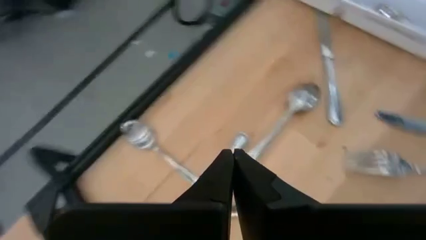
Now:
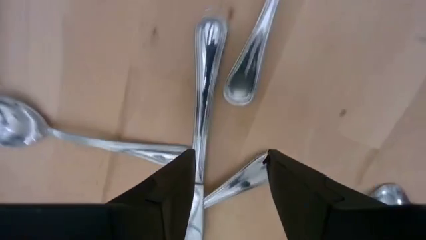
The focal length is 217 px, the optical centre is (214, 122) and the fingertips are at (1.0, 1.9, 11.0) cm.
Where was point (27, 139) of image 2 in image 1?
[145, 146]
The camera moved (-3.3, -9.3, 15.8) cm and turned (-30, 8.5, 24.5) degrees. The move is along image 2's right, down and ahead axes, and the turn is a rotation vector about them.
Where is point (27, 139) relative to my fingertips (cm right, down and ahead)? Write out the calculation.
In image 1: (145, 146)
Lens distortion: small
With the camera's turn undone = (145, 146) rotated by (30, -8.5, -24.5) degrees = (96, 67)
Shift in y = 67 - 139 = -72 px
Pixels from centre = 67 - 122 = -55 px
Depth = (focal length × move down - pixels from centre × move ahead) / shift = (217 × (-9.3) - (-55) × 15.8) / (-72) = (-2018.1 - (-869)) / (-72) = -1149.1 / (-72) = 16.0 cm
Right of the camera ≈ -14.0 cm
Down from the camera ≈ 1.3 cm
Offset = (right, down, depth) - fingertips = (-14.0, 1.3, 16.0) - (1.0, 1.9, 11.0) = (-15.0, -0.6, 5.0) cm
Would closing now pinch that exact spot? no
